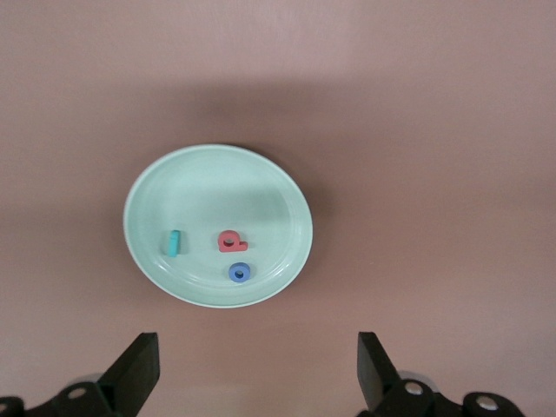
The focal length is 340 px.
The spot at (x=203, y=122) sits 334 mm from the camera.
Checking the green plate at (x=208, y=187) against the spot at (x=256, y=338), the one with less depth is the green plate at (x=208, y=187).
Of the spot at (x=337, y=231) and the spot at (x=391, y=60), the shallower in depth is the spot at (x=391, y=60).
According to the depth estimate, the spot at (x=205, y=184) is 356 mm from the camera.
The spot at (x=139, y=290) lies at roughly 420 mm from the camera.
